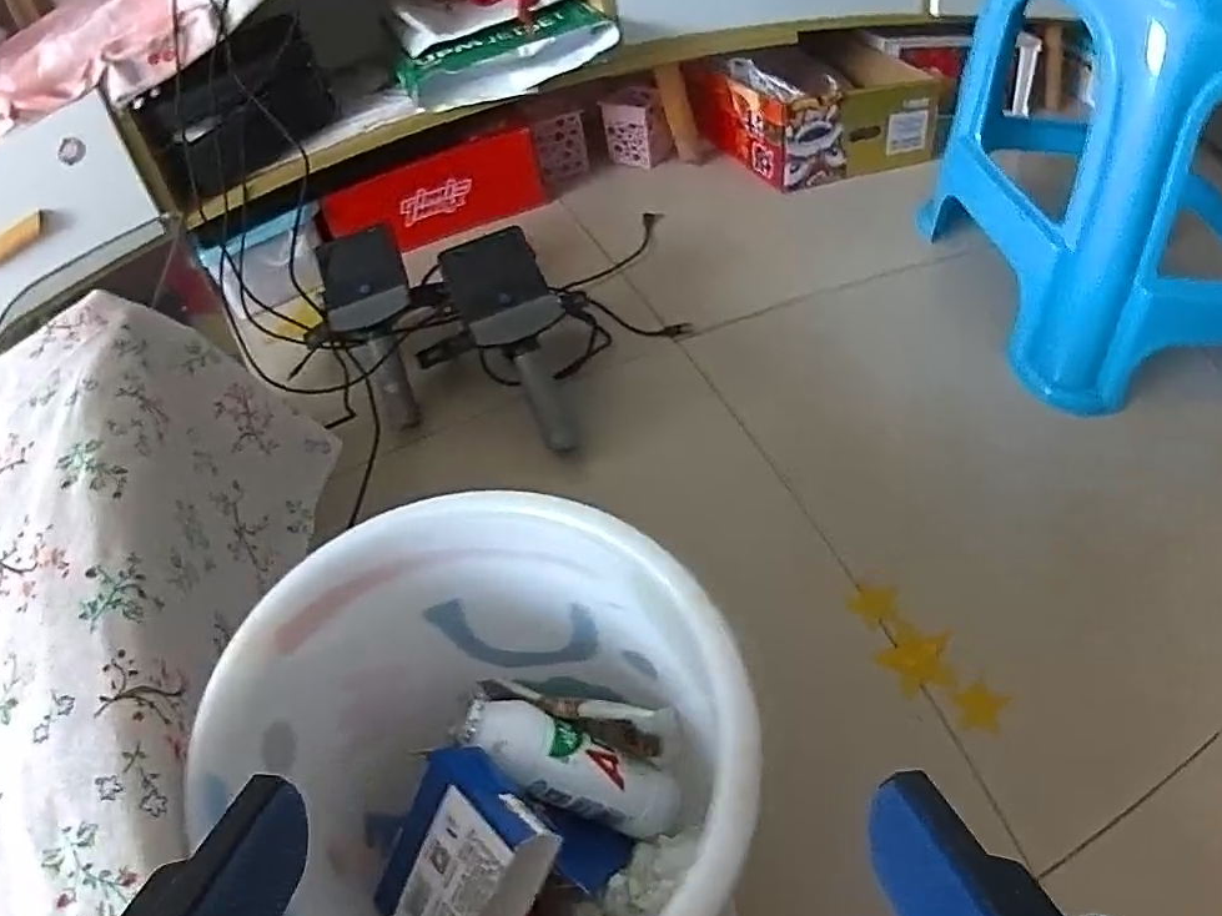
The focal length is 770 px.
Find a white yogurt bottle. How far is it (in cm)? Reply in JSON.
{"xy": [547, 756], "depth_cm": 31.8}
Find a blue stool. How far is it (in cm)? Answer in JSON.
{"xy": [1109, 290], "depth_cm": 54.9}
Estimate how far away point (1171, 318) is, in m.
0.54
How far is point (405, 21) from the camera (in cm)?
69.9
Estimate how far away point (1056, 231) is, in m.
0.57
